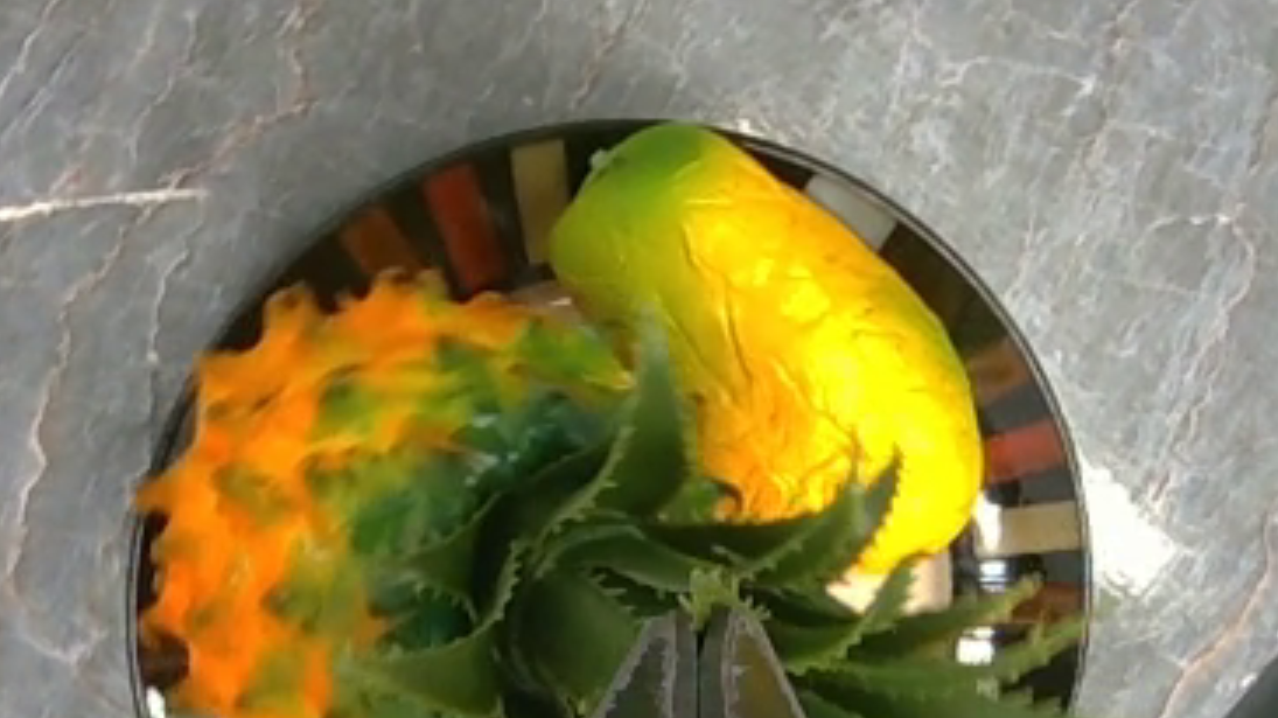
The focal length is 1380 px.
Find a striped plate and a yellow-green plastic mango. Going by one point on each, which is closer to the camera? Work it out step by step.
Striped plate: at (467, 215), depth ≈ 30.1 cm
Yellow-green plastic mango: at (817, 373), depth ≈ 27.1 cm
Comparison: 27.1 < 30.1
Closer to the camera: yellow-green plastic mango
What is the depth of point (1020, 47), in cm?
34.8
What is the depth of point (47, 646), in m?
0.314
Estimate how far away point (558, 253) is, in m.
0.277
